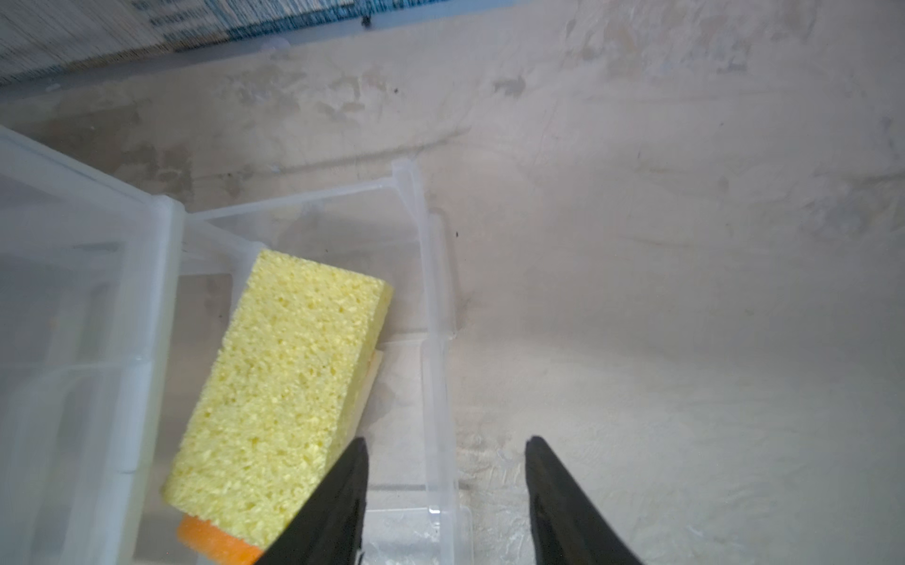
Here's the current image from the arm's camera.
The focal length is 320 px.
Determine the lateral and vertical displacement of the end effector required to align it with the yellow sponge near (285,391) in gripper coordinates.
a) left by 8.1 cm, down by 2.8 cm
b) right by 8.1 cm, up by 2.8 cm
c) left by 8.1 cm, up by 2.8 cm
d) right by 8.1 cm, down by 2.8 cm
a) left by 8.1 cm, down by 2.8 cm
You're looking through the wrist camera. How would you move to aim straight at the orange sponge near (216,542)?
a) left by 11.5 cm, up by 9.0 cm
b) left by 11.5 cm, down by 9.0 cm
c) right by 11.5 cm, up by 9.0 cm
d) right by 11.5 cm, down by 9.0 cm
b) left by 11.5 cm, down by 9.0 cm
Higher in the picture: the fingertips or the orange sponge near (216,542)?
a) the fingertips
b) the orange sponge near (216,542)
a) the fingertips
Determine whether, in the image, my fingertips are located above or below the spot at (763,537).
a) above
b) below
a) above
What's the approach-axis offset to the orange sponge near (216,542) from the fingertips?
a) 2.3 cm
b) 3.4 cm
a) 2.3 cm
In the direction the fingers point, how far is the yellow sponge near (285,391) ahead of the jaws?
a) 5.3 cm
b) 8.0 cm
a) 5.3 cm
